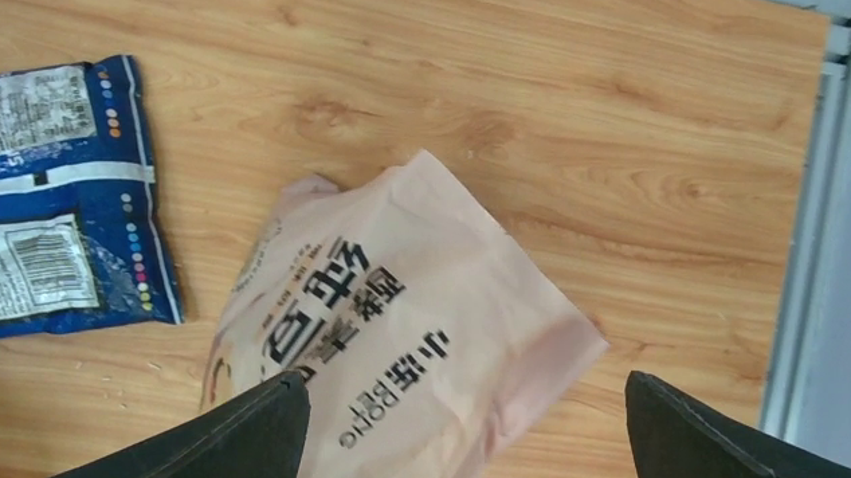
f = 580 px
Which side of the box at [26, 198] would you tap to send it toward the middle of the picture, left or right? left
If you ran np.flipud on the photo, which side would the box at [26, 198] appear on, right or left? left
